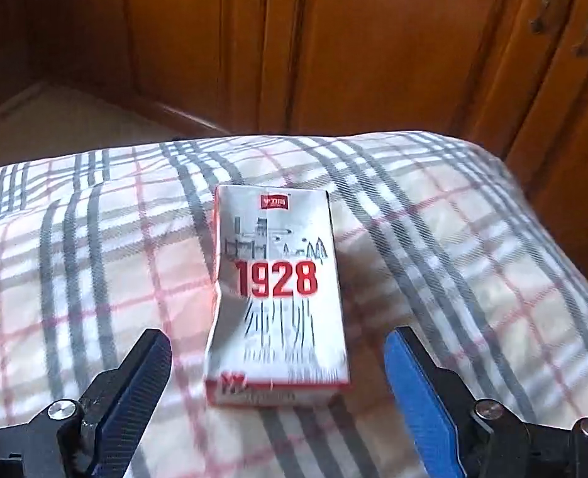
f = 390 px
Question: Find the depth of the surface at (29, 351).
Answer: approx. 13.1 cm

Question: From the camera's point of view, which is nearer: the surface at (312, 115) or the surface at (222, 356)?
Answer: the surface at (222, 356)

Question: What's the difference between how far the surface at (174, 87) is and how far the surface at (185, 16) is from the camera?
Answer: approx. 15.3 cm

